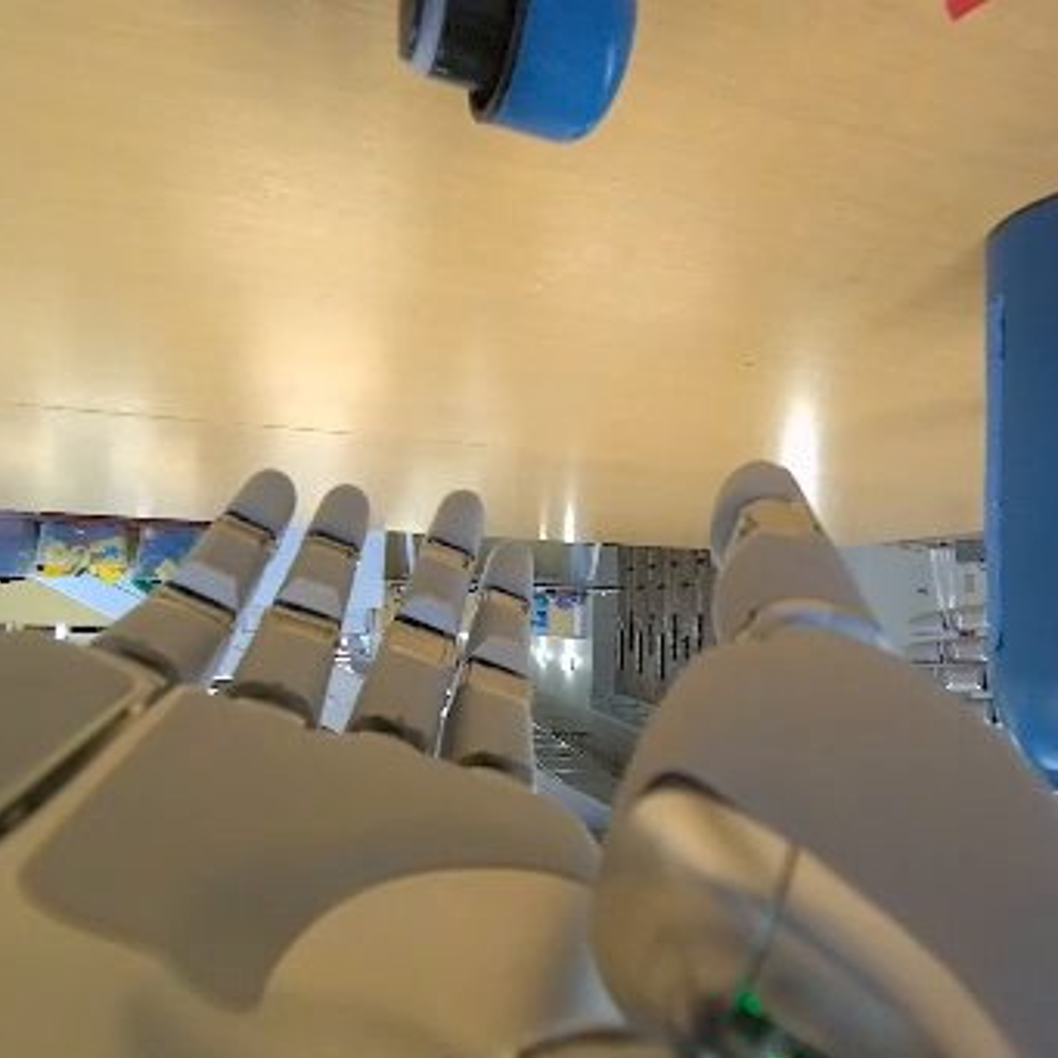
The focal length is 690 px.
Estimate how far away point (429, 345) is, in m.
0.41
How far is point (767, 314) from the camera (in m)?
0.36
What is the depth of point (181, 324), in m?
0.39
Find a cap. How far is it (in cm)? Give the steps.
Location: (513, 60)
Opposite edges: (414, 71), (625, 71)
Size in pixels = 625 - 414 = 211 px
True size ≈ 4.9 cm
Distance from the camera = focal length × true size / size in pixels = 690 × 4.9 / 211 = 16.0 cm
